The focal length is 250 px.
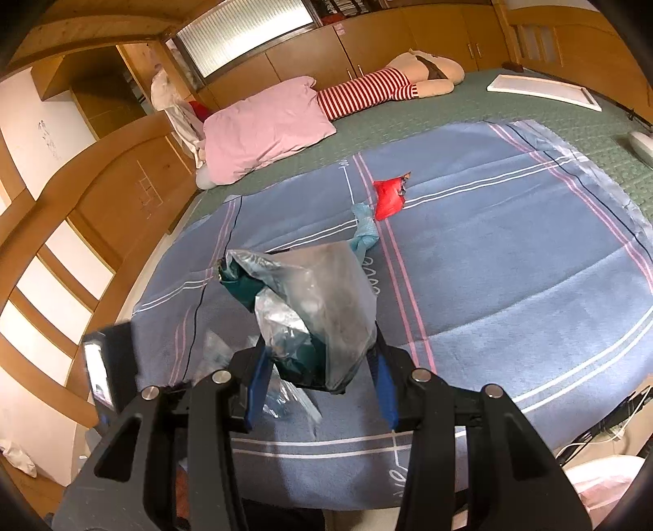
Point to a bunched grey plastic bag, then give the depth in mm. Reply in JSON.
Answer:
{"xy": [323, 294], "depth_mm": 91}

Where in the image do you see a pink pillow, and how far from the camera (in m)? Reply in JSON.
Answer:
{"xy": [265, 126], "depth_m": 0.810}

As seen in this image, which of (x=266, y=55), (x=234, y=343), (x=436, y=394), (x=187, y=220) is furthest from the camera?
(x=266, y=55)

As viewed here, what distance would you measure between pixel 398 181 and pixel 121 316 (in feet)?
2.44

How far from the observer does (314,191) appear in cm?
52.3

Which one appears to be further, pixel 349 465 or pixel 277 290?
pixel 349 465

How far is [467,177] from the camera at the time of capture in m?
0.35

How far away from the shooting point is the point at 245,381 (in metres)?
0.07

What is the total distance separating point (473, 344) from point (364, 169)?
420 mm

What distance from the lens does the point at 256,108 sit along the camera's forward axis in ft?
2.81

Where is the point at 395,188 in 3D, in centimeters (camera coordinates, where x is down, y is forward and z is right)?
(-11.5, 35.4, 10.8)

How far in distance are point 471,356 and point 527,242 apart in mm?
164

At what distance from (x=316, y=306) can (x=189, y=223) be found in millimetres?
857

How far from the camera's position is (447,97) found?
69.2 centimetres

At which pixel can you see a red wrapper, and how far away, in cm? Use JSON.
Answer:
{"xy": [390, 198], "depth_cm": 35.4}

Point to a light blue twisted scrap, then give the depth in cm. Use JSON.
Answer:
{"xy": [363, 230], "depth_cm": 34.7}

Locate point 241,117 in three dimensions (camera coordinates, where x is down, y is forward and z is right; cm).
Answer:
(-60.7, 86.2, -33.6)

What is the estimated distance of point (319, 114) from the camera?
2.720ft

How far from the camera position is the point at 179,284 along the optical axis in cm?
50.2

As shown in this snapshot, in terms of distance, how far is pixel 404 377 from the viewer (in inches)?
2.95

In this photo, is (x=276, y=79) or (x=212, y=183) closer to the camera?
(x=212, y=183)
